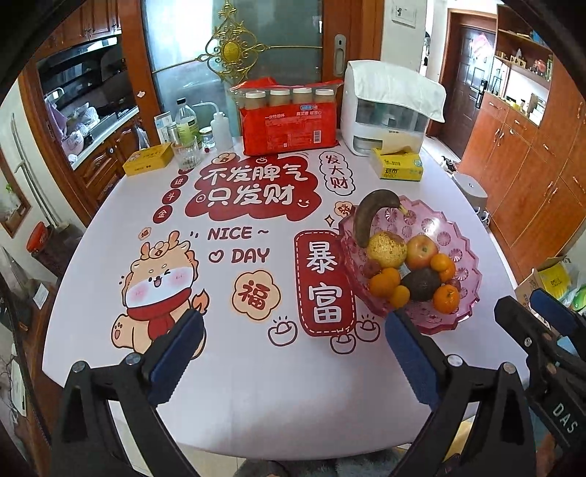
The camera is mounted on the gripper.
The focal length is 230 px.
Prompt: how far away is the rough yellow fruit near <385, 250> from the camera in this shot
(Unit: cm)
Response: 34.1

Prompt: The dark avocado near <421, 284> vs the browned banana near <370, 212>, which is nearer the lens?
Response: dark avocado

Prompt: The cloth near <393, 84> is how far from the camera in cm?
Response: 43.2

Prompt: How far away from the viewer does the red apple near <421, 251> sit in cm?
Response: 34.8

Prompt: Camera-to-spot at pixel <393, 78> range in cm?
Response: 42.7

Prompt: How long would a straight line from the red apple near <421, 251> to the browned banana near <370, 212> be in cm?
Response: 11.6

